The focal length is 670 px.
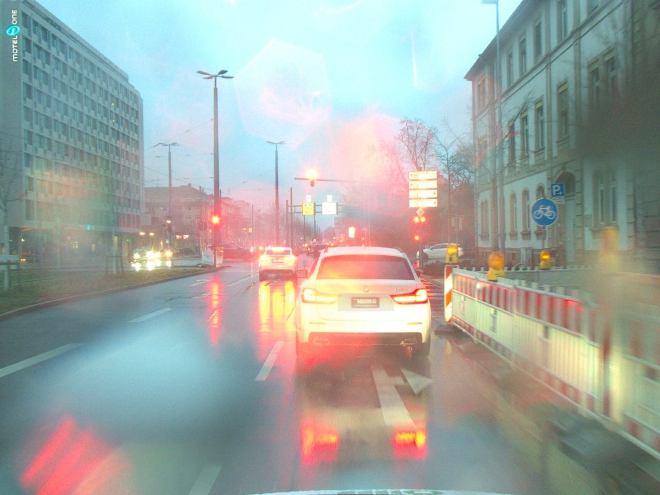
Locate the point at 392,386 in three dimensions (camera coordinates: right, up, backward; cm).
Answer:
(74, -157, -786)

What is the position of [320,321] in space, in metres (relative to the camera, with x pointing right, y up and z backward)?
(-0.12, -0.85, -7.95)

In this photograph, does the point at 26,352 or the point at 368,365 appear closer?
the point at 368,365

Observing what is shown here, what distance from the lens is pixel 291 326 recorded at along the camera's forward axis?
7973 mm

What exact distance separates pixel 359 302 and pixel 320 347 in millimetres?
686

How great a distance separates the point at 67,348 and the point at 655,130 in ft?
56.9

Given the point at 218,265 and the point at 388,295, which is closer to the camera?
the point at 388,295

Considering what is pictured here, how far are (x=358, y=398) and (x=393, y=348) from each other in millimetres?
693

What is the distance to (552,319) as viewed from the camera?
6576 mm

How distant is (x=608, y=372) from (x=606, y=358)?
0.40ft

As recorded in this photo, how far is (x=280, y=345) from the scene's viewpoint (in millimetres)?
7886

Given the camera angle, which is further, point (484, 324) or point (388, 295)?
point (484, 324)

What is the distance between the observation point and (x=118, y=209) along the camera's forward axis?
31558mm

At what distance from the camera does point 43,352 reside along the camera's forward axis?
9571mm

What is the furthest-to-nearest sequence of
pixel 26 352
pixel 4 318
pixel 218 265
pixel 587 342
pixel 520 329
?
pixel 218 265 > pixel 4 318 > pixel 26 352 > pixel 520 329 > pixel 587 342

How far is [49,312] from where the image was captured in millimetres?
15639

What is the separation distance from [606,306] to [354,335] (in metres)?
3.36

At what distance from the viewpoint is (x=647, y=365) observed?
15.2 feet

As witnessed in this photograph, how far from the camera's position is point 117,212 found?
103ft

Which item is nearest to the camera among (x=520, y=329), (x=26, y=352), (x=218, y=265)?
(x=520, y=329)

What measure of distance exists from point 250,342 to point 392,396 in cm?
176

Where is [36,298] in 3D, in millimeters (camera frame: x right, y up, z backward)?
(-7733, -1297, -17920)

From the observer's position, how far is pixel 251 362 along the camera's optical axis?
8.01 m
